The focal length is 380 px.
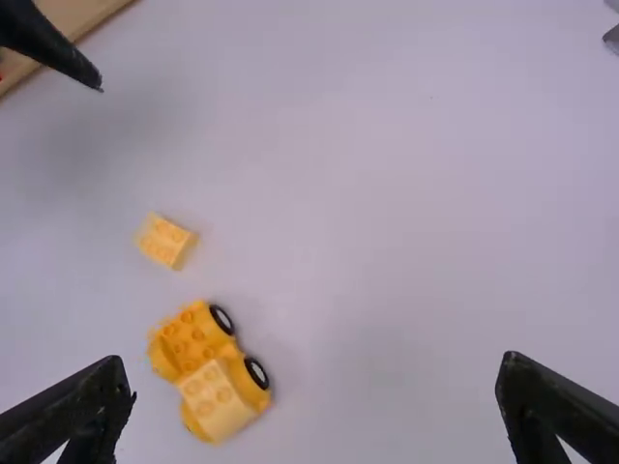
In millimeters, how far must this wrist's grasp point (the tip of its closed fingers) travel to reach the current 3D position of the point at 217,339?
199

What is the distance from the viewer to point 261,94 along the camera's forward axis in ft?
1.136

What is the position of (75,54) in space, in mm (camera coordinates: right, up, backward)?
(-128, 99, -204)

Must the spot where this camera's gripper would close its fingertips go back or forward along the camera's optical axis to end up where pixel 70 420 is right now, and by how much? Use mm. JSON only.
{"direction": "back", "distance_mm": 21}

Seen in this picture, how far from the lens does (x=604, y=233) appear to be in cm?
28.1

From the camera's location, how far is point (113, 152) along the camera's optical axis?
1.162 feet

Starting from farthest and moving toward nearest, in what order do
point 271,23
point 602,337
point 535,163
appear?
point 271,23
point 535,163
point 602,337

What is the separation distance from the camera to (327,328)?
0.960 feet

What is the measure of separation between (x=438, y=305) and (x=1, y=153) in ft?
1.422

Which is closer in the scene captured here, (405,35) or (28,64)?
(405,35)

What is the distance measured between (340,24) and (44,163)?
1.027ft

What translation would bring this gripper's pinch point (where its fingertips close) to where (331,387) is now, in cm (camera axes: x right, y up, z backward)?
(1.5, -7.8, -18.8)

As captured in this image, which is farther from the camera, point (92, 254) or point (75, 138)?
point (75, 138)

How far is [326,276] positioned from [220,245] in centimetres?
9.4

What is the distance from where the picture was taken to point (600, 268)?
0.905ft

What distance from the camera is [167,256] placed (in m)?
0.301

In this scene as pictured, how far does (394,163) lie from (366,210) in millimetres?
46

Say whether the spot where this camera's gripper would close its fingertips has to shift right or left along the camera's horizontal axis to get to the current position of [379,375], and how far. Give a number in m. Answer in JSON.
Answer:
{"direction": "right", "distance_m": 0.050}

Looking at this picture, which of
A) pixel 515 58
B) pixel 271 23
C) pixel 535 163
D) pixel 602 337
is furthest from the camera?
pixel 271 23

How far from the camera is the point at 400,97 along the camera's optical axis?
12.89 inches

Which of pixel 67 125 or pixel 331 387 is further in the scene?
pixel 67 125

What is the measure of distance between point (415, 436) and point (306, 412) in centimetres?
8.0

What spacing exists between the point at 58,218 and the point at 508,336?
39.3 cm

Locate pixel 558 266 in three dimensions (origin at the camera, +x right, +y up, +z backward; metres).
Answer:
(0.185, -0.022, -0.280)

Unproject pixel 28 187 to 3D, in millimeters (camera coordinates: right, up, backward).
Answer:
(-270, 47, -359)

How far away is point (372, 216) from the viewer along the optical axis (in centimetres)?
30.7

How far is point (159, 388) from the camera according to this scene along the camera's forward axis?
0.984 feet
